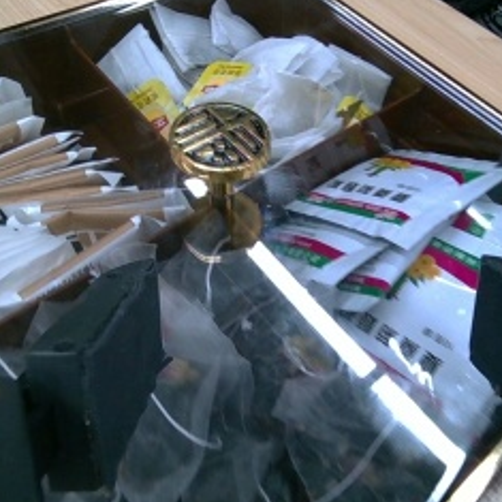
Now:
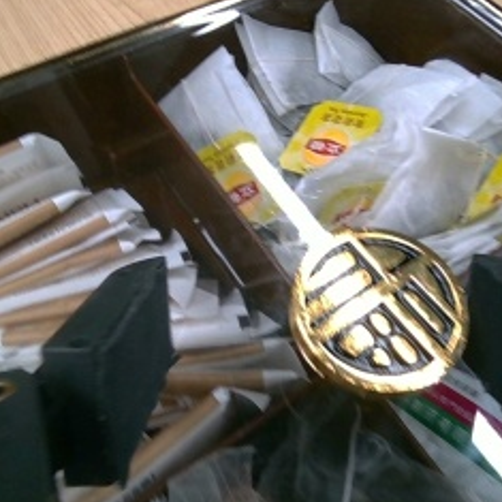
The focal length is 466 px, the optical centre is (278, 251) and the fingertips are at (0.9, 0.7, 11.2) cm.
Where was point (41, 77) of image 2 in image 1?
[5, 38]
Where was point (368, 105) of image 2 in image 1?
[244, 61]
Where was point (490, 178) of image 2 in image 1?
[336, 113]
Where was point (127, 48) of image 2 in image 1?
[67, 20]
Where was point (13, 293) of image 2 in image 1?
out of view
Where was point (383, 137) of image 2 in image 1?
[249, 77]
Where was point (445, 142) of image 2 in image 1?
[294, 80]
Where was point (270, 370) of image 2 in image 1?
[168, 206]
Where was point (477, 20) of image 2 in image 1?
[324, 9]
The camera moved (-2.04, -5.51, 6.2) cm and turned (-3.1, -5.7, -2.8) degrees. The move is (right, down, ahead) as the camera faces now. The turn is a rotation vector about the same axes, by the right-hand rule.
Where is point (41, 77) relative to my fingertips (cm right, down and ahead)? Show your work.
In image 1: (5, 38)
Lens distortion: small
With the camera's turn undone = (5, 38) rotated by (3.1, 5.7, 2.8) degrees = (69, 7)
Shift in y = 7 - 77 = -70 px
Pixels from centre = 7 - 251 = -244 px
Depth = (focal length · move down - pixels from centre · move ahead) / shift = (466 · (-5.51) - (-244) · 6.2) / (-70) = (-2567.66 - (-1512.8)) / (-70) = -1054.86 / (-70) = 15.1 cm
Right of the camera = (x - centre x) · depth / focal length = (41 - 278) · 15.1 / 466 = -7.7 cm
Down from the camera = (y - centre y) · depth / focal length = (77 - 251) · 15.1 / 466 = -5.6 cm
From the fingertips = (right, down, depth) - fingertips = (-7.7, -5.6, 15.1) - (0.9, 0.7, 11.2) = (-8.6, -6.3, 3.9) cm
Between the fingers? no
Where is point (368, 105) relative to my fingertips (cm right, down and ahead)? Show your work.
In image 1: (244, 61)
Lens distortion: small
With the camera's turn undone = (244, 61) rotated by (3.1, 5.7, 2.8) degrees = (300, 31)
Shift in y = 31 - 105 = -74 px
Pixels from centre = 31 - 251 = -220 px
Depth = (focal length · move down - pixels from centre · move ahead) / shift = (466 · (-5.51) - (-220) · 6.2) / (-74) = (-2567.66 - (-1364)) / (-74) = -1203.66 / (-74) = 16.3 cm
Right of the camera = (x - centre x) · depth / focal length = (368 - 278) · 16.3 / 466 = 3.1 cm
Down from the camera = (y - centre y) · depth / focal length = (105 - 251) · 16.3 / 466 = -5.1 cm
From the fingertips = (right, down, depth) - fingertips = (3.1, -5.1, 16.3) - (0.9, 0.7, 11.2) = (2.2, -5.8, 5.1) cm
Between the fingers? no
